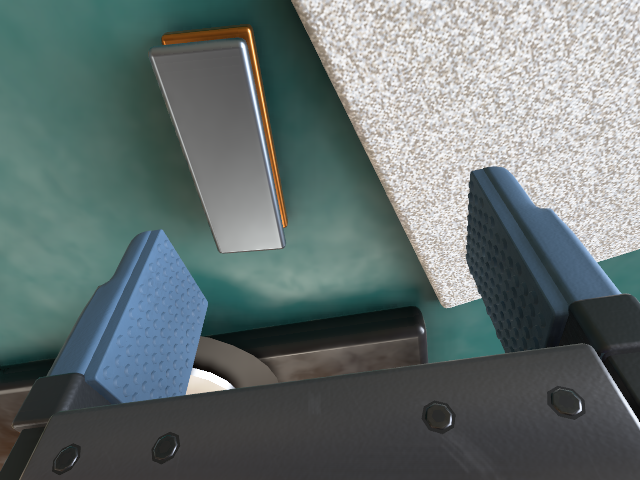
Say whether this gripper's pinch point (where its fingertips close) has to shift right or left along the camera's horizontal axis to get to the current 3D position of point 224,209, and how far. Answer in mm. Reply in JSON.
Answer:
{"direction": "left", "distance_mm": 63}

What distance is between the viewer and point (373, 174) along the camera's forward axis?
0.281 meters

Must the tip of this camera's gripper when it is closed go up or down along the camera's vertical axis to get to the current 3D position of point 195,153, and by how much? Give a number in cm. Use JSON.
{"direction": "up", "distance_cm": 5.2}

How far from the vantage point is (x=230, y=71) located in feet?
0.654

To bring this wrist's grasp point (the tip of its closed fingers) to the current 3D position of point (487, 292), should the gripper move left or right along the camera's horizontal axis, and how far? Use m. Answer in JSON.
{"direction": "right", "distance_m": 0.049}

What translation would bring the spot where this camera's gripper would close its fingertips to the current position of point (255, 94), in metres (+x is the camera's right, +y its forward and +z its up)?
(-0.035, 0.078, 0.079)

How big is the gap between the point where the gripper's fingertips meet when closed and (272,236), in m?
0.145

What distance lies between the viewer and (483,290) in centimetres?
12.1

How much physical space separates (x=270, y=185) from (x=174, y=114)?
67mm

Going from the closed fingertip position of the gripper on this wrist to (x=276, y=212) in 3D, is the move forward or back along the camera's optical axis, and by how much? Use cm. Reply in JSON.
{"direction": "forward", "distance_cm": 12.8}

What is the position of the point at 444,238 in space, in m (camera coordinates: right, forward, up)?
(0.097, 0.306, 0.001)

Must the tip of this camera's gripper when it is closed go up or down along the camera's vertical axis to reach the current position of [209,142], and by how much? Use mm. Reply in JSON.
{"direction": "up", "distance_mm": 57}

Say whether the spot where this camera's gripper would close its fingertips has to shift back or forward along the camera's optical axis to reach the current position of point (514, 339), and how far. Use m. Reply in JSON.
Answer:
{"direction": "back", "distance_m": 0.032}

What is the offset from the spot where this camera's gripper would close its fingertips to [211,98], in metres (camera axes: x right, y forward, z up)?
(-0.058, 0.077, 0.077)

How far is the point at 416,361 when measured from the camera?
0.380 m

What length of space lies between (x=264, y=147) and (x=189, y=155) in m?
0.044

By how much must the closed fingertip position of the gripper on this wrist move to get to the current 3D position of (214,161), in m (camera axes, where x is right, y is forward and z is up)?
(-0.063, 0.102, 0.048)

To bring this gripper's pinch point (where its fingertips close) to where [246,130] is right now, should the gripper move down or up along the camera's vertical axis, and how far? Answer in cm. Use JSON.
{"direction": "up", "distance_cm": 6.3}

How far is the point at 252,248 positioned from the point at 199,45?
0.134 meters

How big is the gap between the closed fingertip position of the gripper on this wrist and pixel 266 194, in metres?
0.126
